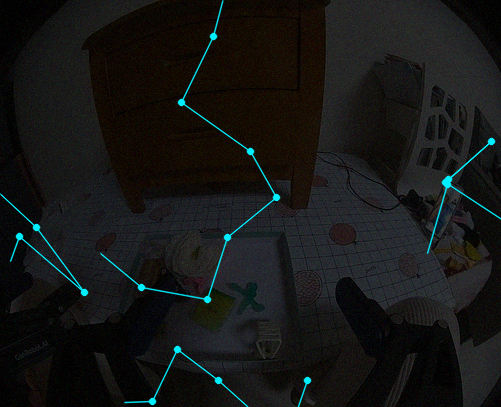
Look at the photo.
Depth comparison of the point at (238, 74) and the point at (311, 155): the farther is the point at (311, 155).
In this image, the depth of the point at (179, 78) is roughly 22.0 cm.
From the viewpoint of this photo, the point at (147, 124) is 26.2 cm away.
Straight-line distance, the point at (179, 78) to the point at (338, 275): 39.2 cm.
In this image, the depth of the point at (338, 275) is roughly 27.2 cm.
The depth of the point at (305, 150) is 30.1 cm.
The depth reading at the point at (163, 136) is 27.9 cm.
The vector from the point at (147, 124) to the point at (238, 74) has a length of 16.6 cm.
